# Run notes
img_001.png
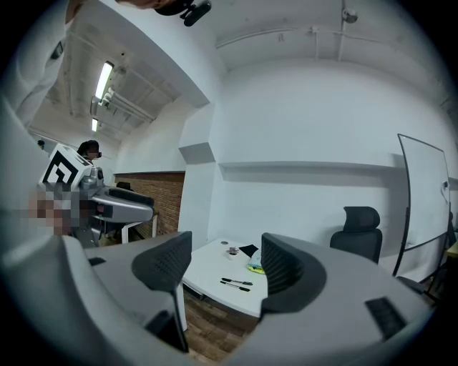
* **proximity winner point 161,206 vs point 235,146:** point 235,146
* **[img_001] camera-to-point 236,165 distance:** 1.055 m
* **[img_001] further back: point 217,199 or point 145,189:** point 145,189
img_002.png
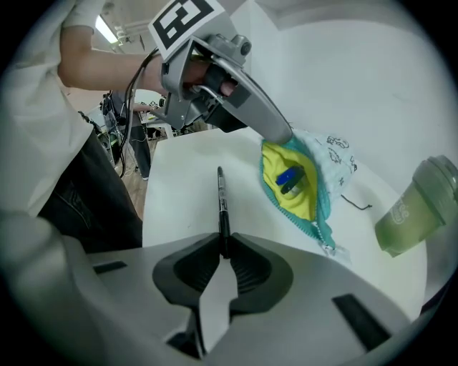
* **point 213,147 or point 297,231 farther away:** point 213,147
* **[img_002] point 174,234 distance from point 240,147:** 0.244 m
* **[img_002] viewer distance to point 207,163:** 0.223 m
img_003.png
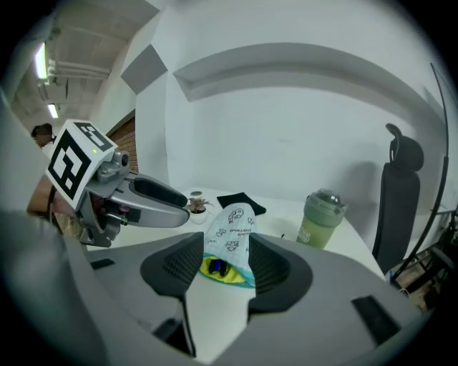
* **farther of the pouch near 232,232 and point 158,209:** the pouch near 232,232
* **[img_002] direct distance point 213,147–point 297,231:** 0.258 m
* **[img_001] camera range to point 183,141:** 1.052 m
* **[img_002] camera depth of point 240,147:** 0.278 m
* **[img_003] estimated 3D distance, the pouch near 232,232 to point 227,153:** 0.480 m
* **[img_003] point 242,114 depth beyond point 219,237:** 0.330 m
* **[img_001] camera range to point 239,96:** 1.093 m
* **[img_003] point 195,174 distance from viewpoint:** 0.723 m
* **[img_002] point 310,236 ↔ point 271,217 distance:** 0.055 m
